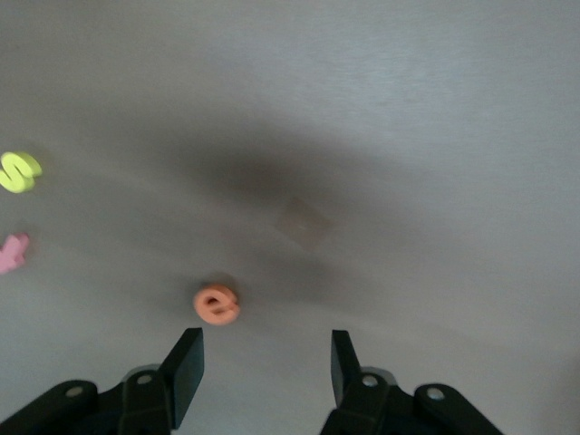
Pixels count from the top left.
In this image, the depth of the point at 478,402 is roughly 235 millimeters.
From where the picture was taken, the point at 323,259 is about 219 millimeters away.
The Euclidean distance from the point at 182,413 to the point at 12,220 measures 196 millimeters.
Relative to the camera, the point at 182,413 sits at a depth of 127 millimeters.
